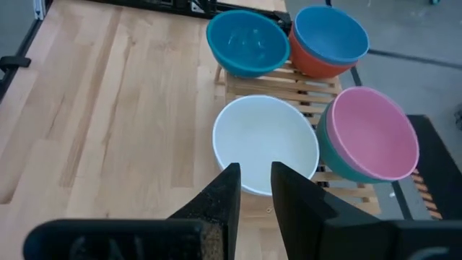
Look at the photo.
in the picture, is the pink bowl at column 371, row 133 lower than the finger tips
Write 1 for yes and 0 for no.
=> 0.
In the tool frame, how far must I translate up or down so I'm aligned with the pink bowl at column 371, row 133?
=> The up/down move of the end effector in its own frame that lines it up with the pink bowl at column 371, row 133 is 8.5 cm down.
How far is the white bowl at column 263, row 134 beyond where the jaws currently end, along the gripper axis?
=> Roughly 25.0 cm ahead of the tips.
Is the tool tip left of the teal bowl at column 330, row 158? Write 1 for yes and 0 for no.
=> 1
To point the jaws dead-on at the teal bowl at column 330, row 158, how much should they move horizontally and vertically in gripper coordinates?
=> The in-plane displacement from the gripper axis to the teal bowl at column 330, row 158 amounts to 13.2 cm to the right and 10.4 cm down.
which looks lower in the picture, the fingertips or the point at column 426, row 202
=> In the picture, the point at column 426, row 202 appears lower than the fingertips.
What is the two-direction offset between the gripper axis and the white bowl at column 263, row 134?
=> Go 3.6 cm to the right and 8.0 cm down.
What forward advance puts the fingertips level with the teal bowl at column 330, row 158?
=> 21.3 cm ahead.
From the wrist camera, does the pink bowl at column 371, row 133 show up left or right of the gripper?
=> Right, no doubt.
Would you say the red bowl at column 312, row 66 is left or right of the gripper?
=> Going by the photo, right.
